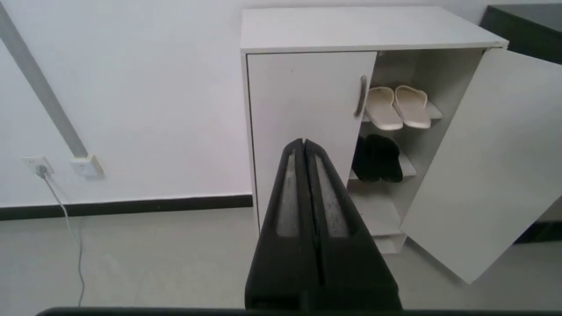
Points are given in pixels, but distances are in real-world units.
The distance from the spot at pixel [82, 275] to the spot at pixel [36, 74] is 0.775 m.
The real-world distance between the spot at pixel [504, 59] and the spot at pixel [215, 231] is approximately 1.162 m.
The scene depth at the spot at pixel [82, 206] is 1.300 m.
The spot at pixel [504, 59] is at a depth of 0.637 m.
